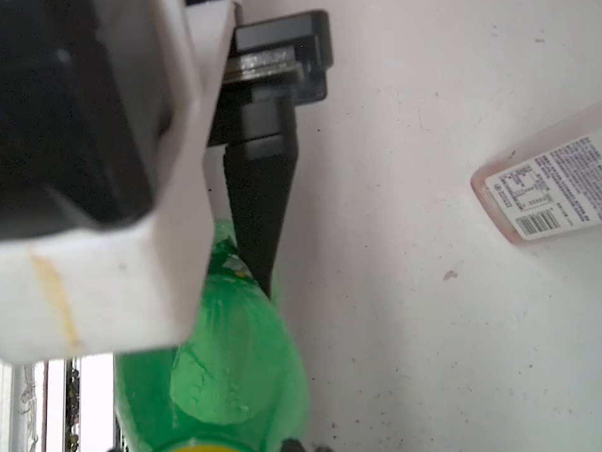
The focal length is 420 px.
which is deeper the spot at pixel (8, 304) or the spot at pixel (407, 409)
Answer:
the spot at pixel (407, 409)
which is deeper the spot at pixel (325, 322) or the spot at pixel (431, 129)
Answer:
the spot at pixel (431, 129)
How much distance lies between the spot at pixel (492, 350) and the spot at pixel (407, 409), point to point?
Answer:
0.080 m
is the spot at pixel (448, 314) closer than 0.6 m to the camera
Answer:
yes
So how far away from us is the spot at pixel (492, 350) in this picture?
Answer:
0.343 m
